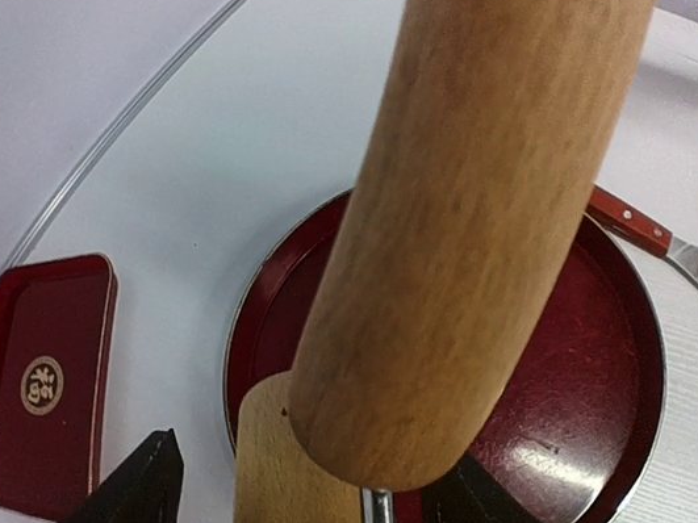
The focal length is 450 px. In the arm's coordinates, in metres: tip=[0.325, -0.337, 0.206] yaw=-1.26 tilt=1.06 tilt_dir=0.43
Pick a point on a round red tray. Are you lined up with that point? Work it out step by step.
Round red tray: at (567, 439)
Spot straight below the gripper: (368, 477)
Offset right in the picture ≈ 0.133 m
Offset up in the picture ≈ 0.008 m
Picture right, in the arm's axes = (cos(yaw), sin(yaw)) = (cos(-1.26), sin(-1.26)) = (0.306, -0.952)
Picture up, in the arm's axes = (-sin(yaw), cos(yaw)) = (0.952, 0.306)
Move = offset right × picture right + offset up × picture up = 0.133 × (0.306, -0.952) + 0.008 × (0.952, 0.306) = (0.048, -0.124) m
Goal = tip + move = (0.325, -0.337) + (0.048, -0.124) = (0.373, -0.461) m
Length of the move = √(0.048² + (-0.124)²) = 0.133 m
Lined up (within 0.02 m)? 0.133 ≥ 0.02, so no
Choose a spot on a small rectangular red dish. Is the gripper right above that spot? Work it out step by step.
Small rectangular red dish: at (32, 443)
Spot straight below the gripper: (368, 477)
Offset right in the picture ≈ -0.289 m
Offset up in the picture ≈ 0.007 m
Picture right, in the arm's axes = (cos(yaw), sin(yaw)) = (cos(-1.26), sin(-1.26)) = (0.306, -0.952)
Picture up, in the arm's axes = (-sin(yaw), cos(yaw)) = (0.952, 0.306)
Move = offset right × picture right + offset up × picture up = -0.289 × (0.306, -0.952) + 0.007 × (0.952, 0.306) = (-0.082, 0.277) m
Goal = tip + move = (0.325, -0.337) + (-0.082, 0.277) = (0.243, -0.060) m
Length of the move = √((-0.082)² + 0.277²) = 0.289 m
Lined up (within 0.02 m)? 0.289 ≥ 0.02, so no
